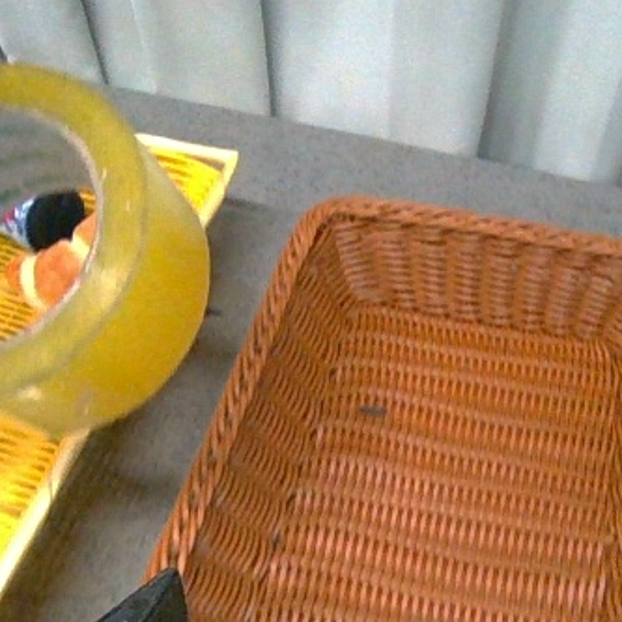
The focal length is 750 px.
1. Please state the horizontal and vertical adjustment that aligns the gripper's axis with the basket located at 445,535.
Right: 0.005 metres, down: 0.174 metres.
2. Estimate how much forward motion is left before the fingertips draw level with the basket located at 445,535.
About 0.229 metres.
